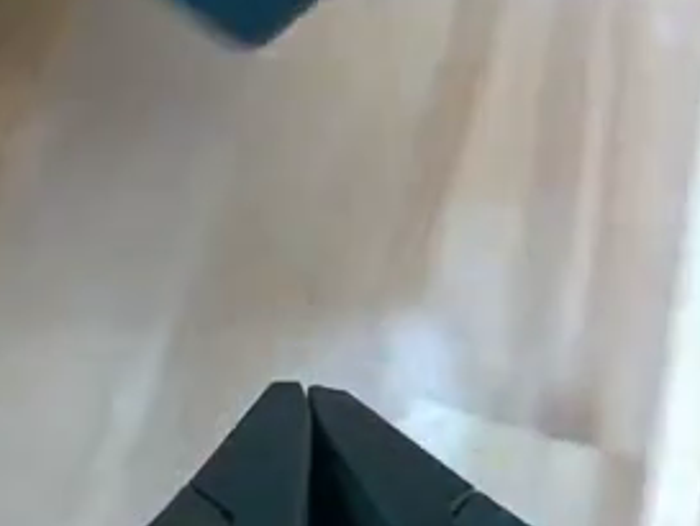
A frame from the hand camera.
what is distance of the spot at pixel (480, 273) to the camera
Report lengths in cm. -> 16.3 centimetres
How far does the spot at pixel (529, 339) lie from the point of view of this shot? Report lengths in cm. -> 15.9 centimetres
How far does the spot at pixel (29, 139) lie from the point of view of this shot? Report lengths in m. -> 0.165 metres
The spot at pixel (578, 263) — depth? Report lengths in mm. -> 166 millimetres
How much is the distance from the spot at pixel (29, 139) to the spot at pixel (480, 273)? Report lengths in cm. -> 9.4 centimetres
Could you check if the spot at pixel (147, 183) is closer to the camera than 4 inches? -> No
